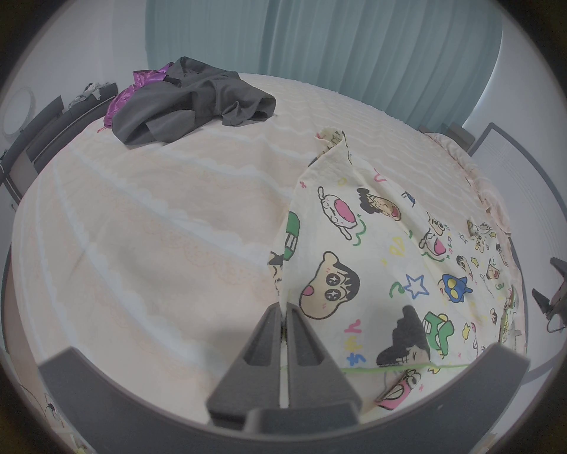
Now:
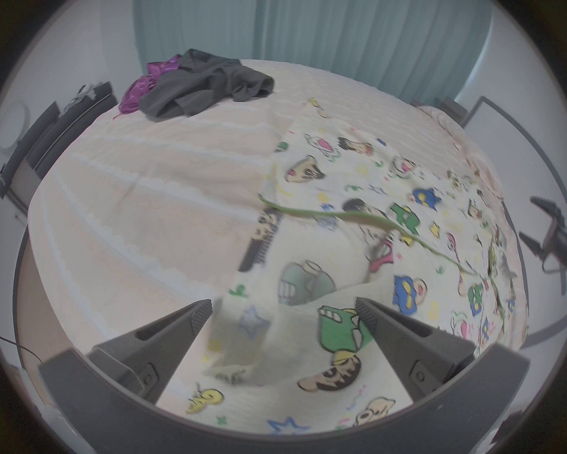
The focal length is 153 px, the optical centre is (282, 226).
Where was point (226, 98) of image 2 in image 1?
[214, 120]
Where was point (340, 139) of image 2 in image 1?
[361, 192]
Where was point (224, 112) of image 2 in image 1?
[206, 141]
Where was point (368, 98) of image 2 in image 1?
[380, 126]
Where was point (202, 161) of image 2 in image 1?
[156, 234]
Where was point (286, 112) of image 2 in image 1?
[287, 145]
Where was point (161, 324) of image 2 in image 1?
on the gripper
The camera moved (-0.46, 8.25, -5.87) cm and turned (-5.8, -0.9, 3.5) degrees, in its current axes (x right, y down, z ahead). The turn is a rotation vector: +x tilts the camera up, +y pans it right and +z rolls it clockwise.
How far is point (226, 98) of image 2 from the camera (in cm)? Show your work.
Same point in image 1: (214, 120)
Lens distortion: too large to triangulate
Estimated depth ≈ 27.5 cm
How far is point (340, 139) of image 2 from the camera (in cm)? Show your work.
Same point in image 1: (361, 192)
Lens distortion: too large to triangulate
Estimated depth ≈ 21.7 cm
